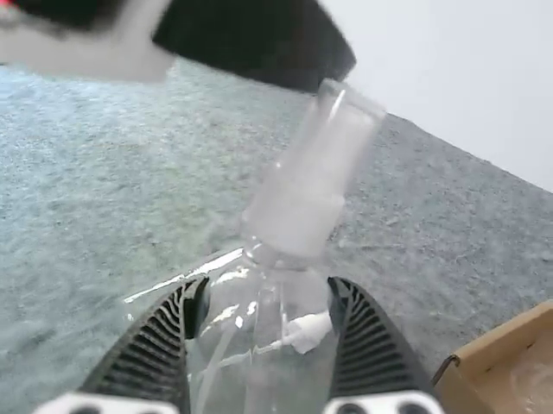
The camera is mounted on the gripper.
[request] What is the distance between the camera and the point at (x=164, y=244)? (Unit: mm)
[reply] 287 millimetres
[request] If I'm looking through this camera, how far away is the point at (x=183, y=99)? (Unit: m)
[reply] 0.45 metres
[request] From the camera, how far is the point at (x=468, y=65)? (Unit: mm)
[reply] 435 millimetres
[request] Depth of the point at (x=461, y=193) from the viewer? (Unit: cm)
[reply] 37 centimetres
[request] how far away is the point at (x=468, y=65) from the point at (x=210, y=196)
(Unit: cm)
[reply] 32 centimetres
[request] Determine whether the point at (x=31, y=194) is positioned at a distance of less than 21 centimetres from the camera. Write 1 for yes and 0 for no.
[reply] 0
